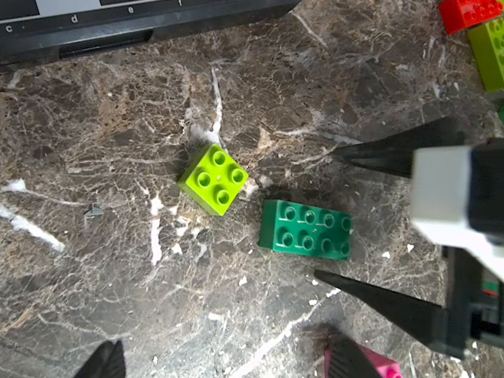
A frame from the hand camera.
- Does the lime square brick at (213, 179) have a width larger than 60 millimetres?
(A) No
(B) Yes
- (A)
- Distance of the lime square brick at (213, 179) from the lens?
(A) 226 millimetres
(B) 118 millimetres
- (A)
